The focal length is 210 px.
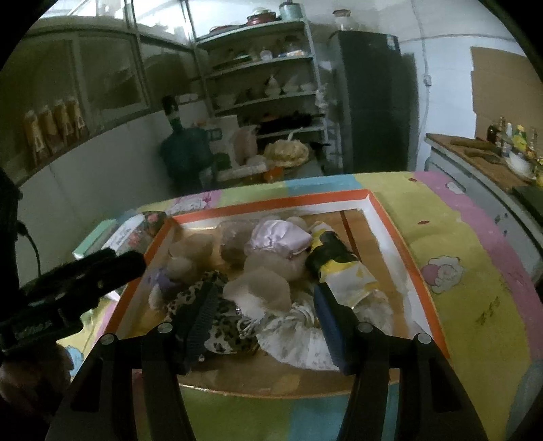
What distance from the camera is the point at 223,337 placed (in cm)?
14.1

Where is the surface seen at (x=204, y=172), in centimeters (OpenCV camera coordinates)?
(-30.8, -29.2, 96.7)

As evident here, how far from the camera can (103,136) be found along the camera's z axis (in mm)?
553

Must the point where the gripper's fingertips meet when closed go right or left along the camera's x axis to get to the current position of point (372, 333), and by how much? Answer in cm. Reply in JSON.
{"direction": "right", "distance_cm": 4.1}

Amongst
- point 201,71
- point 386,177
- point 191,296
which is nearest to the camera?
point 191,296

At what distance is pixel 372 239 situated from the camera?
22.4 cm

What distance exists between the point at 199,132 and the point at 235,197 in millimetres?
722

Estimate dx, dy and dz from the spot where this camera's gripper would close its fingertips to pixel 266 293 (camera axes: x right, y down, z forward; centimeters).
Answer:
(-0.2, 0.9, 1.9)

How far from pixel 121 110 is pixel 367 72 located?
67.46 inches

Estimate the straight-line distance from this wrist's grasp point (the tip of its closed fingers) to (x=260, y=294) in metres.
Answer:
0.022

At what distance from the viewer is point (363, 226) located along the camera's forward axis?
24.4 cm

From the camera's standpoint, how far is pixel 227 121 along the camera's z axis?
1.157 m

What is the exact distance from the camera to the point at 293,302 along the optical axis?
0.491ft

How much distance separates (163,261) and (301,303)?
8.37 inches

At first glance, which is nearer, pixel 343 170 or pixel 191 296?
pixel 191 296

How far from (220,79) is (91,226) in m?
1.870

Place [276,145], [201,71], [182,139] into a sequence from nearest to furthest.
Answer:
[182,139]
[276,145]
[201,71]

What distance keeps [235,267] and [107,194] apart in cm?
68.8

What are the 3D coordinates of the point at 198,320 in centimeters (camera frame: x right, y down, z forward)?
(-3.0, 3.9, 8.2)

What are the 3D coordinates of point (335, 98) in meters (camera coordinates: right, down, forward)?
(0.674, -1.305, 1.675)

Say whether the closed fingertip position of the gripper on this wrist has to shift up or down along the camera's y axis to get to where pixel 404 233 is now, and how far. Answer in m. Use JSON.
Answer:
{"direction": "up", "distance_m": 0.035}

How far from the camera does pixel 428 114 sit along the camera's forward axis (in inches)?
46.67

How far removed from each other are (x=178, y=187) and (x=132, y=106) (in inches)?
21.88

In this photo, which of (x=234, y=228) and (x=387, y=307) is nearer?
(x=387, y=307)

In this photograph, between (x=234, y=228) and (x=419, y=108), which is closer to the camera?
(x=234, y=228)

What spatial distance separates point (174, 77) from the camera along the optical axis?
120.9 centimetres

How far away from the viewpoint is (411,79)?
111.6 centimetres
